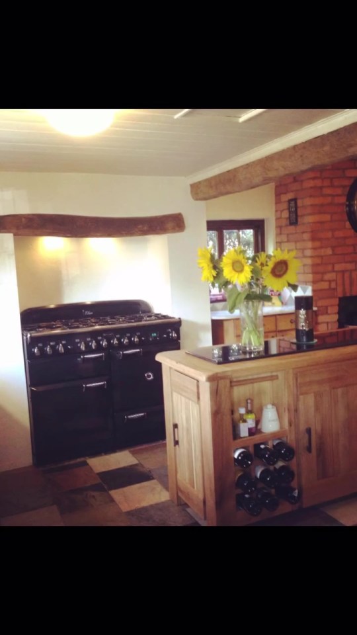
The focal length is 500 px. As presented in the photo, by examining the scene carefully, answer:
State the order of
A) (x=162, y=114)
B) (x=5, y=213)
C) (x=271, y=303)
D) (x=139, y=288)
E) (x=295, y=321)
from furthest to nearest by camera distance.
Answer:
1. (x=271, y=303)
2. (x=139, y=288)
3. (x=5, y=213)
4. (x=295, y=321)
5. (x=162, y=114)

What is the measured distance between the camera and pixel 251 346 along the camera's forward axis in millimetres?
2826

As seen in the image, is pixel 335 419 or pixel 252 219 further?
pixel 252 219

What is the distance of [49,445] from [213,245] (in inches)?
138

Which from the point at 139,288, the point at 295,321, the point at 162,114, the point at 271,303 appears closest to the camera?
the point at 162,114

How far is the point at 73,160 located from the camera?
3.55 meters

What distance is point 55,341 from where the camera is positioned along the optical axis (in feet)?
12.5

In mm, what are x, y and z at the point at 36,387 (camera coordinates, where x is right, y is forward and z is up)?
(-1074, 3783, -533)

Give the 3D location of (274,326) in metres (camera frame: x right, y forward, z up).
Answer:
(1.05, 5.45, -0.10)

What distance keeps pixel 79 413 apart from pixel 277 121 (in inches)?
101

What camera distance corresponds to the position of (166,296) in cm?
460

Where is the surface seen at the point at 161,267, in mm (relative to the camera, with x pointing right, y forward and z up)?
(-156, 4633, 463)

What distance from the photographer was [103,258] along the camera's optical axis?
465 cm

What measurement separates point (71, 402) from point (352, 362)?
2.15m

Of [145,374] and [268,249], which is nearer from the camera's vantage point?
[145,374]

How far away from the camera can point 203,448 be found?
8.36 ft

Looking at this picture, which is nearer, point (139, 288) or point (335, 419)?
point (335, 419)

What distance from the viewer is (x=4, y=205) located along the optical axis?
150 inches

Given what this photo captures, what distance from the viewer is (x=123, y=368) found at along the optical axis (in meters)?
4.08

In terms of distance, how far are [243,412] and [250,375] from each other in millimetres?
198

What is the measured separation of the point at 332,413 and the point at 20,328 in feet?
7.94

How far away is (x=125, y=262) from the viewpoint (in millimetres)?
4766

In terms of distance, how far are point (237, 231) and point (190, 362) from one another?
4.08 m
